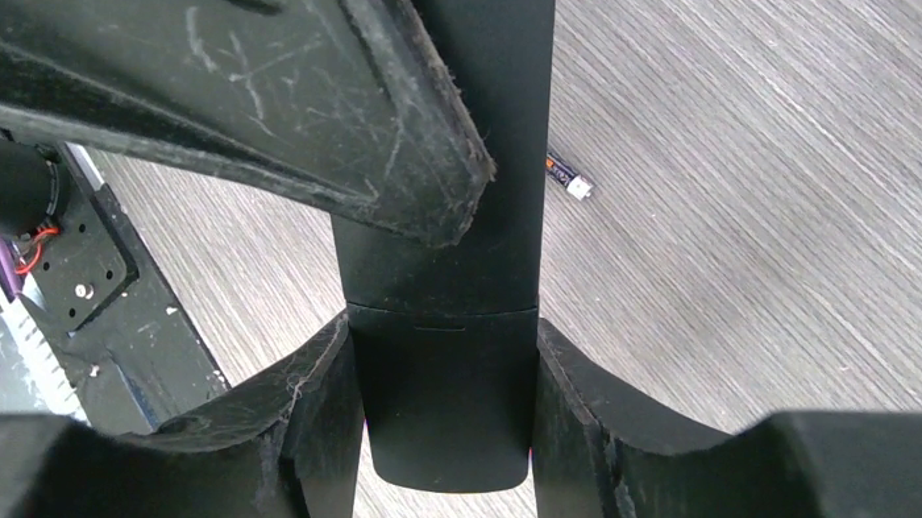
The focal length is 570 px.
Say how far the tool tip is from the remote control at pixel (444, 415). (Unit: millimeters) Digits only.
31
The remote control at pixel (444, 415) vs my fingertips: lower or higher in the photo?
lower
